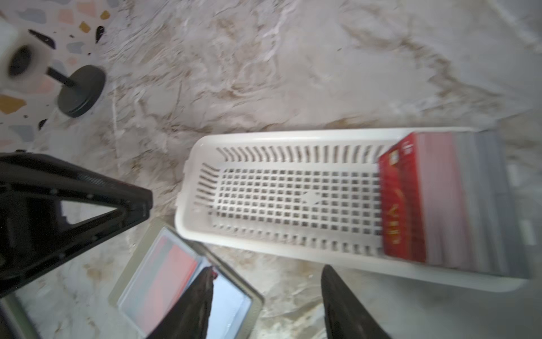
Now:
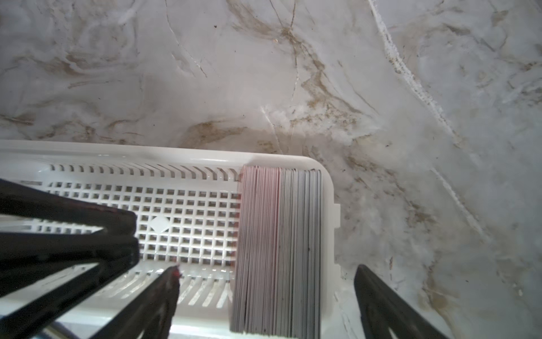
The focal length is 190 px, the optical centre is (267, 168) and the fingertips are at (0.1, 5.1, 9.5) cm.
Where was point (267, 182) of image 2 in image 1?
[440, 143]
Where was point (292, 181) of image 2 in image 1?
[466, 140]
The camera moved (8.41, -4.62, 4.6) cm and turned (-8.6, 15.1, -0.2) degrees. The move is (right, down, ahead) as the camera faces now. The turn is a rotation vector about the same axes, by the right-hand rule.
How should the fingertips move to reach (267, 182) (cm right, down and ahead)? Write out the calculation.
Match in image 1: (440, 143)
Lens distortion: small
With the camera's turn undone = (440, 143) rotated by (8.6, -15.1, 0.2) degrees = (368, 120)
Shift in x = 368 − 267 = 101 px
Pixels from centre = 368 − 267 = 101 px
Depth = (focal length × move right − pixels from centre × move ahead) ÷ shift = (190 × 8.41 − 101 × 4.6) ÷ 101 = (1597.9 − 464.6) ÷ 101 = 1133.3 ÷ 101 = 11.2 cm
Right of the camera = (x − centre x) × depth ÷ focal length = (267 − 267) × 11.2 ÷ 190 = 0.0 cm
Down from the camera = (y − centre y) × depth ÷ focal length = (182 − 168) × 11.2 ÷ 190 = 0.8 cm
From the fingertips = (right, down, depth) − fingertips = (0.0, 0.8, 11.2) − (0.1, 5.1, 9.5) = (-0.1, -4.3, 1.7) cm
If I closed now, would that point be between the fingertips? no
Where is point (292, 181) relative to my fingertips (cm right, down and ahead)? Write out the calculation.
Match in image 1: (466, 140)
Lens distortion: small
With the camera's turn undone = (466, 140) rotated by (8.6, -15.1, 0.2) degrees = (386, 119)
Shift in x = 386 − 292 = 94 px
Pixels from centre = 386 − 267 = 119 px
Depth = (focal length × move right − pixels from centre × move ahead) ÷ shift = (190 × 8.41 − 119 × 4.6) ÷ 94 = (1597.9 − 547.4) ÷ 94 = 1050.5 ÷ 94 = 11.2 cm
Right of the camera = (x − centre x) × depth ÷ focal length = (292 − 267) × 11.2 ÷ 190 = 1.5 cm
Down from the camera = (y − centre y) × depth ÷ focal length = (181 − 168) × 11.2 ÷ 190 = 0.8 cm
From the fingertips = (right, down, depth) − fingertips = (1.5, 0.8, 11.2) − (0.1, 5.1, 9.5) = (1.4, -4.3, 1.7) cm
If I closed now, would that point be between the fingertips? no
